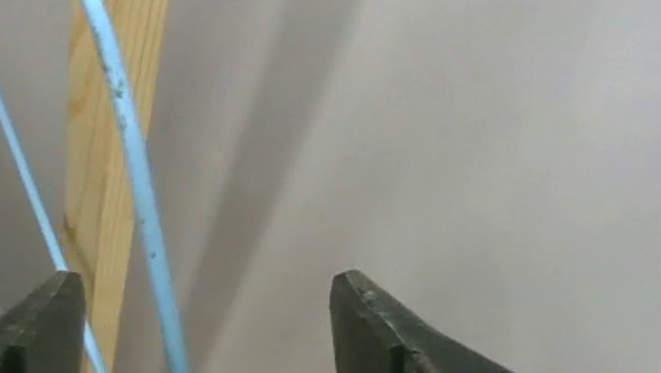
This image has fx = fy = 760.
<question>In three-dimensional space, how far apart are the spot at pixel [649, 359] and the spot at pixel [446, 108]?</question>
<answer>roughly 103 mm</answer>
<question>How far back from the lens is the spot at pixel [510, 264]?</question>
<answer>roughly 272 mm</answer>
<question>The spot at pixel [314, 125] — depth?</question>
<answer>roughly 300 mm</answer>
